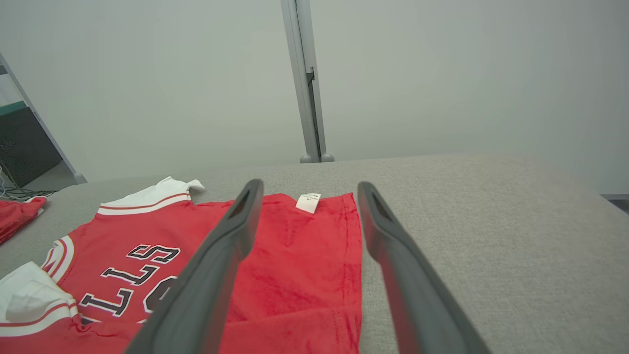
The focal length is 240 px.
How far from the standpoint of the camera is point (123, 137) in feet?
2.687

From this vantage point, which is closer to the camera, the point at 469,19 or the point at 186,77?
the point at 469,19

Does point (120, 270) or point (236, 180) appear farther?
point (236, 180)

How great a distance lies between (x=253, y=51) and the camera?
0.619 m

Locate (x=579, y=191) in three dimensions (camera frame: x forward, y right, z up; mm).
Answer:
(295, 349, -24)

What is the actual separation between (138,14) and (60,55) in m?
0.331

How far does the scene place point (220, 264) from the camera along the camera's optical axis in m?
0.067

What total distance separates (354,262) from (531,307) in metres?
0.149

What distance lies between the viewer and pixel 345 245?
26.0 centimetres

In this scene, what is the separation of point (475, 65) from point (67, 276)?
2.769ft

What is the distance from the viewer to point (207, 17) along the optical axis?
592 millimetres

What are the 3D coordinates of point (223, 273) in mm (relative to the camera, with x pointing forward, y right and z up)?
(66, -25, -28)

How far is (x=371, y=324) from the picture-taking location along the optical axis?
7.61 inches

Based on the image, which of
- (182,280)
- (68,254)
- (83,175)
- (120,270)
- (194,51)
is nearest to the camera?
(182,280)

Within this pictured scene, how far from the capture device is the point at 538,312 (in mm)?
182

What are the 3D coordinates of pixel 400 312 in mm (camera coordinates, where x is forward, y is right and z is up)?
(63, 23, -37)

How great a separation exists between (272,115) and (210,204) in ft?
1.351

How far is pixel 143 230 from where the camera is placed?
31.9cm

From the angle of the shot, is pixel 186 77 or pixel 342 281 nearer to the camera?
pixel 342 281

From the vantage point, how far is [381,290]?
215mm

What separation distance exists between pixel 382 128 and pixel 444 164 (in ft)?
1.004

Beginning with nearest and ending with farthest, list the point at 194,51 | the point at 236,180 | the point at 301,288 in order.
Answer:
the point at 301,288, the point at 236,180, the point at 194,51

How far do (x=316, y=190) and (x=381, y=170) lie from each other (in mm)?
119
